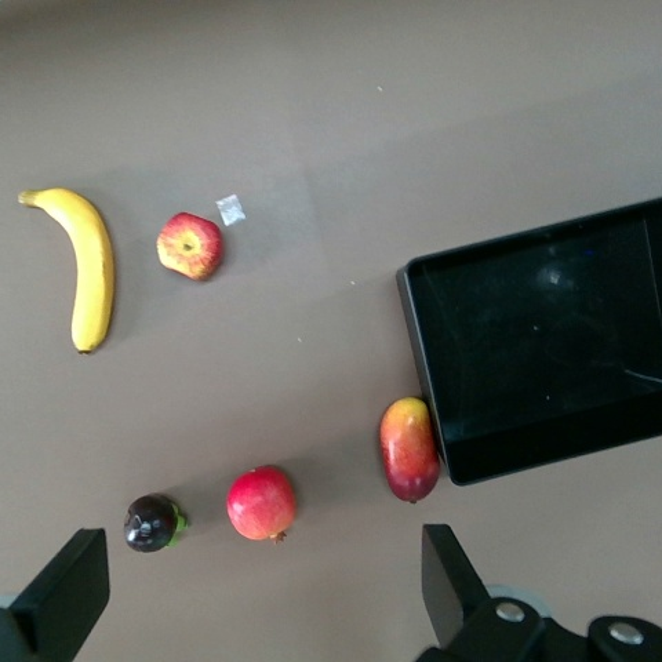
[request] How far does the banana at (93, 265) sit from the apple at (188, 244)?
[reply] 11 centimeters.
[request] Before I do anything, I need to know how wide the apple is.
[reply] 7 centimeters.
[request] what is distance between the small white scrap at (231, 208) and the box at (575, 444)
[reply] 46 centimeters.
